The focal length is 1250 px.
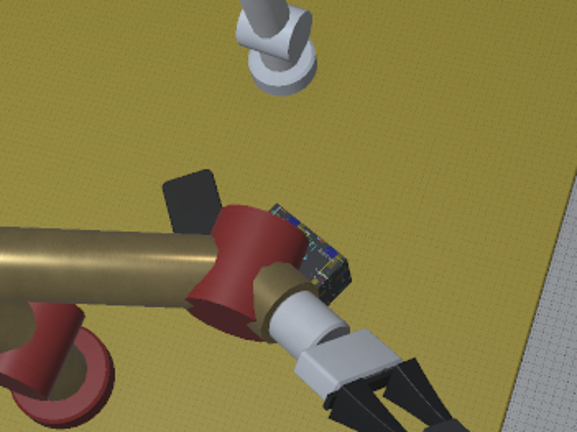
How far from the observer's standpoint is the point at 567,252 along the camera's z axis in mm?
2491

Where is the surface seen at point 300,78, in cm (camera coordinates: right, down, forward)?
(1.4, -18.1, 165.6)

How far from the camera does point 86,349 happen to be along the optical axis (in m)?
1.53

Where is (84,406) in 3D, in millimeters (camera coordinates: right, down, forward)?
(-248, 233, 1500)

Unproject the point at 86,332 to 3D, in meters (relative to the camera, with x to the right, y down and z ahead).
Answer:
(-0.252, 0.146, 1.541)

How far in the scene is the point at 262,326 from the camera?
1.23 meters

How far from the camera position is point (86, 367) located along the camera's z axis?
1.51 m

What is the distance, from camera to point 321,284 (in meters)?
1.49

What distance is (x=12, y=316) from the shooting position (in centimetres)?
134.1

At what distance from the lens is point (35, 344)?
4.490ft

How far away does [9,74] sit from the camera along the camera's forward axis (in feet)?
5.78

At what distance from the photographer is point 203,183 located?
1638 millimetres
